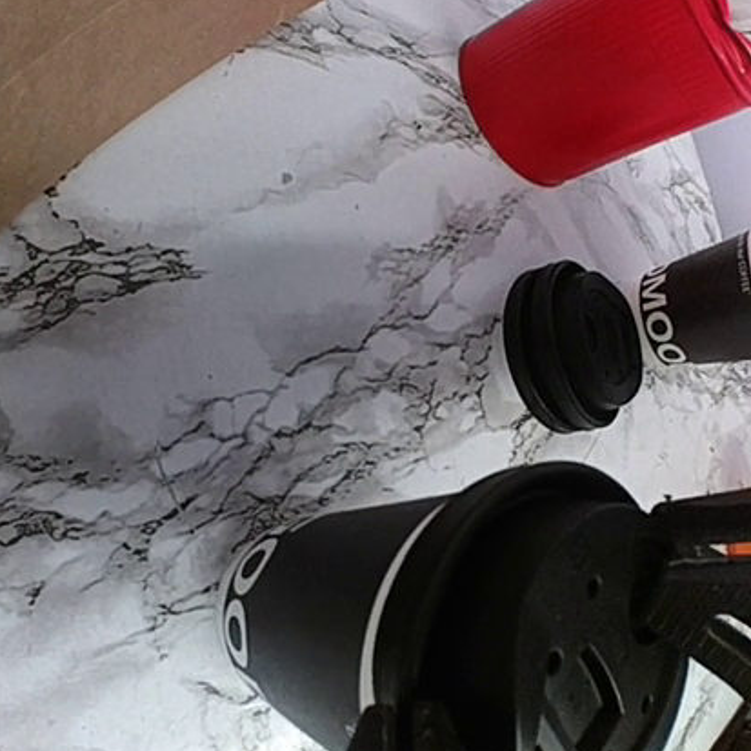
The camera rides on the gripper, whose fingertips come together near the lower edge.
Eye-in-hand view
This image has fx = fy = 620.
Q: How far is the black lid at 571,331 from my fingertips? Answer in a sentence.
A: Measured from the fingertips, the black lid at 571,331 is 22.1 centimeters away.
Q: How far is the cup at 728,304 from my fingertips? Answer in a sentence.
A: Measured from the fingertips, the cup at 728,304 is 31.5 centimeters away.
